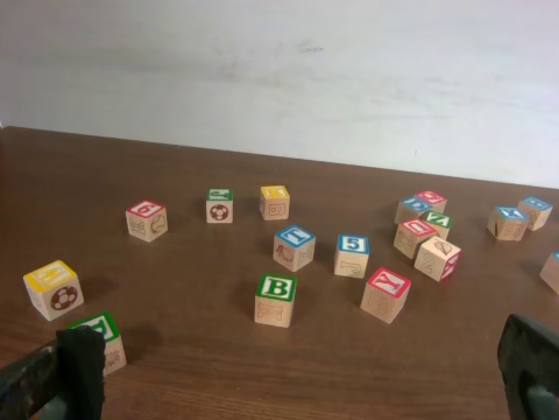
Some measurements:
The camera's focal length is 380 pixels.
<question>Is the yellow cube at (52, 288) nearer than 20 centimetres to the camera or not?</question>
<answer>Nope.</answer>
<question>How far into the scene is the white wall at (325, 82), counting from the camera? (Unit: centimetres)</question>
<answer>~56.3 centimetres.</answer>
<question>Give me the depth of the spot at pixel (15, 133). (Unit: centimetres)</question>
<answer>~64.6 centimetres.</answer>
<question>What depth does the camera see the spot at pixel (508, 204) at? (Unit: centimetres)</question>
<answer>~53.8 centimetres.</answer>
<question>What's the distance from my viewpoint to the spot at pixel (39, 352)? (Unit: centimetres)</question>
<answer>~7.7 centimetres.</answer>
<question>how much further back is the spot at pixel (54, 214) compared to the spot at pixel (111, 259)
(Unit: centimetres)</question>
<answer>~6.4 centimetres.</answer>
